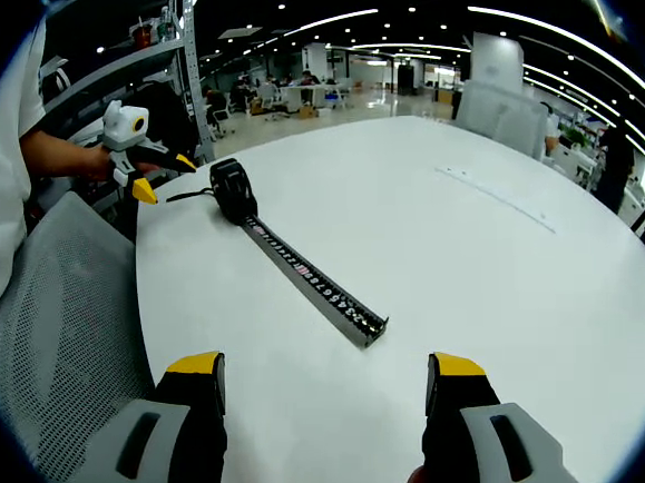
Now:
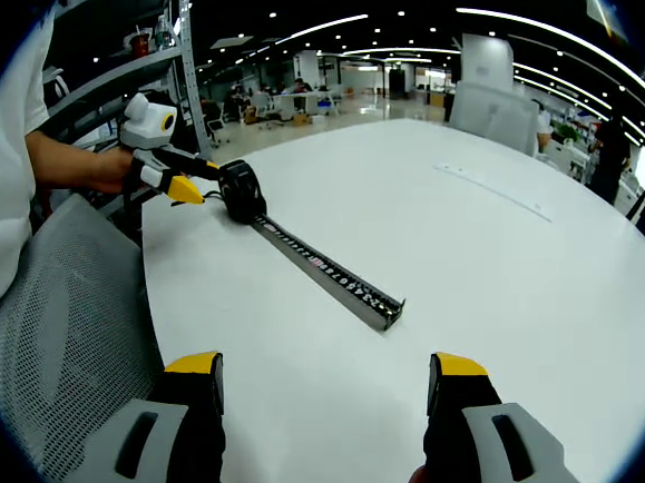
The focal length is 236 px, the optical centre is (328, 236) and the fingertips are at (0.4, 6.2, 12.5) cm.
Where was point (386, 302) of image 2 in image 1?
[370, 317]
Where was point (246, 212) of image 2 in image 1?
[237, 212]
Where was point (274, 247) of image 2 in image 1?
[262, 251]
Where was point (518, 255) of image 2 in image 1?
[516, 269]
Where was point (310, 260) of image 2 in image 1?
[295, 268]
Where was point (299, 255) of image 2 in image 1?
[285, 261]
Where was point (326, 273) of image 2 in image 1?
[311, 283]
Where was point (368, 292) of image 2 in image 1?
[351, 305]
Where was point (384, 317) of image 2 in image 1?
[366, 335]
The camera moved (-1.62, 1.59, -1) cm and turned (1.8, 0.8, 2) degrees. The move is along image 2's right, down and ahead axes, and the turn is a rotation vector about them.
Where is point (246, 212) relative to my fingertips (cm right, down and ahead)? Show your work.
In image 1: (237, 212)
Lens distortion: too large to triangulate
Depth by eye ≈ 33.4 cm
Right of the camera ≈ -12.1 cm
Down from the camera ≈ -3.6 cm
Offset = (right, down, depth) − fingertips = (-12.1, -3.6, 33.4) − (0.4, 6.2, 12.5) = (-12.5, -9.8, 20.9) cm
Would closing now pinch that exact spot? no
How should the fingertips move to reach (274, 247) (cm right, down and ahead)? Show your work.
In image 1: (262, 251)
Lens distortion: too large to triangulate
Depth by eye ≈ 29.1 cm
Right of the camera = (x − centre x) × depth ÷ focal length = (274 − 328) × 29.1 ÷ 236 = -6.7 cm
Down from the camera = (y − centre y) × depth ÷ focal length = (247 − 236) × 29.1 ÷ 236 = 1.4 cm
Offset = (right, down, depth) − fingertips = (-6.7, 1.4, 29.1) − (0.4, 6.2, 12.5) = (-7.1, -4.8, 16.6) cm
Would closing now pinch that exact spot? no
